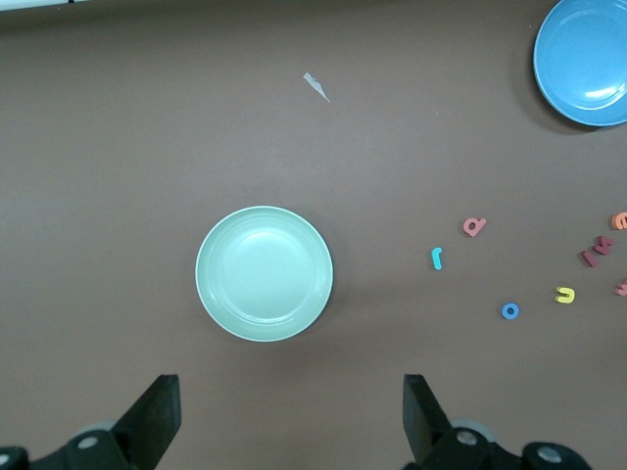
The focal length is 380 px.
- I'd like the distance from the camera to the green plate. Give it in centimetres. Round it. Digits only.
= 56
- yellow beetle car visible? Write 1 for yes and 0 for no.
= 0
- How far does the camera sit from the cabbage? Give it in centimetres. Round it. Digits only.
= cabbage not visible
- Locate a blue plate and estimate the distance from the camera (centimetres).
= column 583, row 59, 56cm
